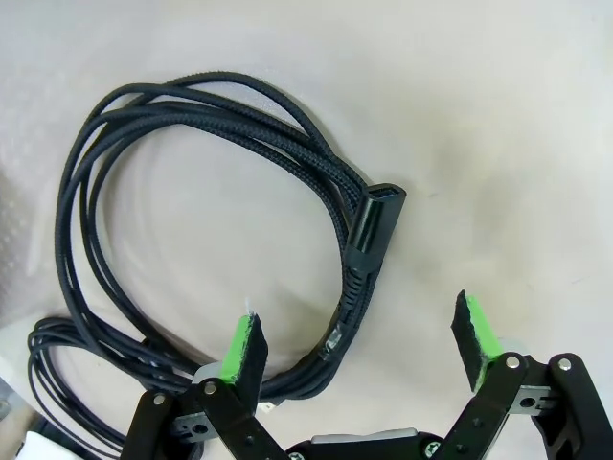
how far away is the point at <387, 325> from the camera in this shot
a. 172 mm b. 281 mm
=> a
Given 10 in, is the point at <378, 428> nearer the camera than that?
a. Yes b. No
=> a
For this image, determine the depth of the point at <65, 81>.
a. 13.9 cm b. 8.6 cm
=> a
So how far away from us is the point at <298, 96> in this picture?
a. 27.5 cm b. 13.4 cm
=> b
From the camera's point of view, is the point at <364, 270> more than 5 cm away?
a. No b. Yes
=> b
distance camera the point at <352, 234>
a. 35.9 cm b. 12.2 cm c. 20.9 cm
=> b
